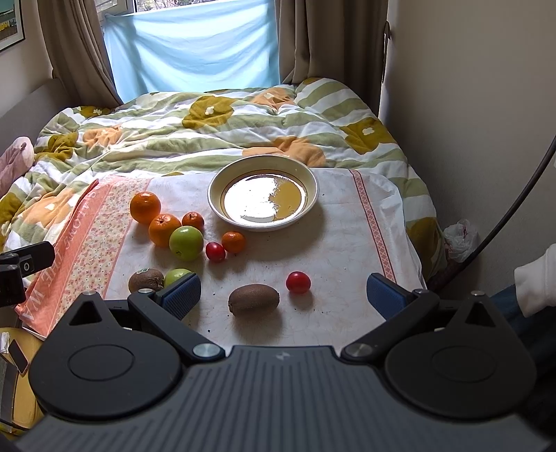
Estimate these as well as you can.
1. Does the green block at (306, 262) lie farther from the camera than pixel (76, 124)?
This image doesn't seem to have a green block in it.
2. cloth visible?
yes
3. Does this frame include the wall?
yes
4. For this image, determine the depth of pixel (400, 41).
It's about 1026 millimetres away.
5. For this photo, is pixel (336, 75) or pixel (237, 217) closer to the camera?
Pixel (237, 217) is closer.
